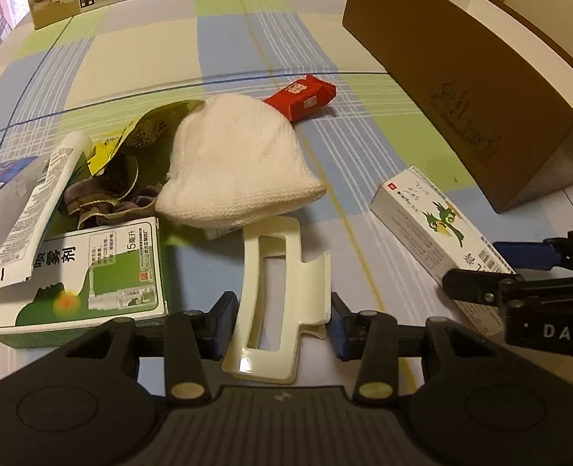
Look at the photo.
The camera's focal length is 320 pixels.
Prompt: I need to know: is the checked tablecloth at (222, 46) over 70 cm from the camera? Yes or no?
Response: No

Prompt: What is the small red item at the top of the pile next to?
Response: The small red item is next to a crumpled whitish item.

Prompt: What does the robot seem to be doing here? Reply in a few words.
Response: Picking up an item from a pile

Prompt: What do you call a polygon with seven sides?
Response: A heptagon

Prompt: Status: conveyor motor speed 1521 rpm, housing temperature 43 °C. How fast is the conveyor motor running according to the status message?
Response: The conveyor motor is running at 1521 rpm.

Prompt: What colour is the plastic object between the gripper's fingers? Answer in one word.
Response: Cream

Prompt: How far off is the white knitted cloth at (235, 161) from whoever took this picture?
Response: Approximately 15 cm

